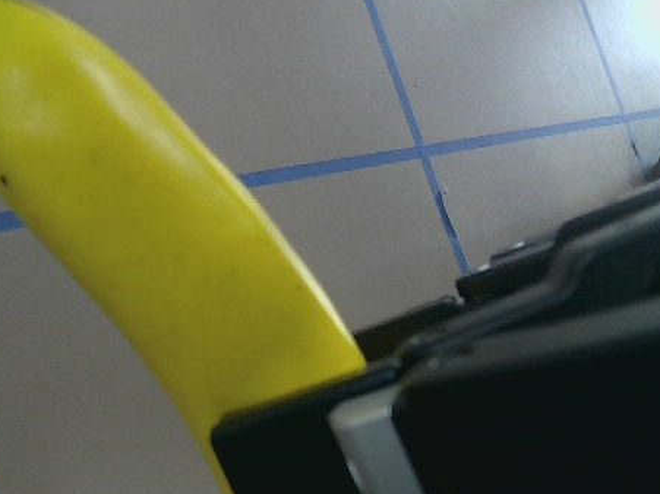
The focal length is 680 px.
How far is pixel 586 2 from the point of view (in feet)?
2.846

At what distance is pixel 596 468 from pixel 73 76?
10.1 cm

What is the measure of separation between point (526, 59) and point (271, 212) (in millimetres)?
408

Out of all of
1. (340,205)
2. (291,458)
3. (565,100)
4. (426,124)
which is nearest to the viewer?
(291,458)

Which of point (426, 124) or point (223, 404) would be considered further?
point (426, 124)

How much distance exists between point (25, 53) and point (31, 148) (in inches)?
0.66

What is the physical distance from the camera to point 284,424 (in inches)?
3.77

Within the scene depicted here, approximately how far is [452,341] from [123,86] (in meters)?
0.076

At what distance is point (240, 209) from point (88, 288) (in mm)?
32

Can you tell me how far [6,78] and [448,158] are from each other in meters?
0.509

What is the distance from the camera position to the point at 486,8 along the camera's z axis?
0.707 metres

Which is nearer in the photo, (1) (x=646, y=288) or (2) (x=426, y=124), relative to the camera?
(1) (x=646, y=288)

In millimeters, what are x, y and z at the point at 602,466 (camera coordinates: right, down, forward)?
(25, 20, 62)

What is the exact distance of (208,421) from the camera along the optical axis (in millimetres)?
118

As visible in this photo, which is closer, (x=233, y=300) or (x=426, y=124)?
(x=233, y=300)

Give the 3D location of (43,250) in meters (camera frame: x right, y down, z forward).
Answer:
(-0.149, 0.002, 0.344)

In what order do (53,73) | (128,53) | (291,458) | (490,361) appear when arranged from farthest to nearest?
1. (128,53)
2. (53,73)
3. (291,458)
4. (490,361)

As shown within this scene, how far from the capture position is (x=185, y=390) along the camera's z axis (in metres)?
0.119

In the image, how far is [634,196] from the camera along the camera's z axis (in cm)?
10.5

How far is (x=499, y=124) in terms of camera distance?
66.4 cm

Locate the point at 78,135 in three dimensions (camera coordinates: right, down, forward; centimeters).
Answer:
(-4.3, -1.9, 11.5)

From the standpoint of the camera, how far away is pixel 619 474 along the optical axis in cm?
6.1

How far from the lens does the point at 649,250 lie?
0.086 meters
